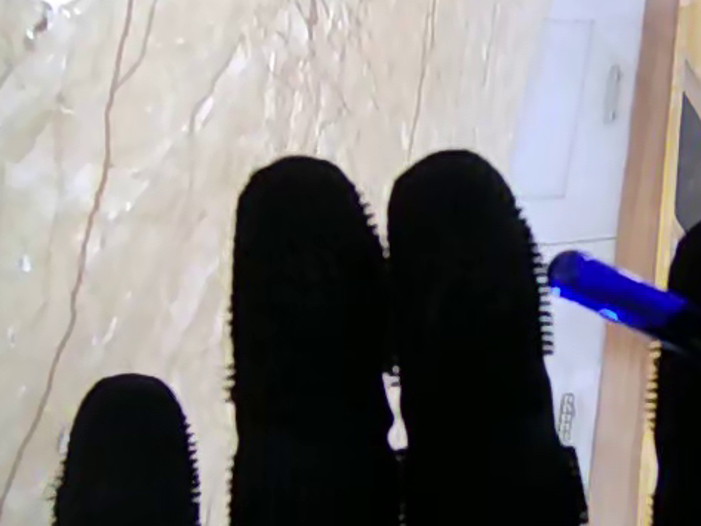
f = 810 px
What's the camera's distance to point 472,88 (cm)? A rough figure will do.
The depth is 58 cm.
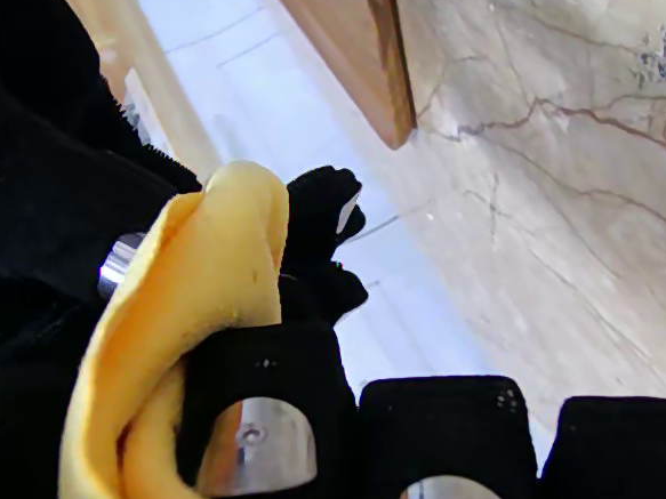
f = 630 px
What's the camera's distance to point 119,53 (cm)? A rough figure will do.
The depth is 77 cm.
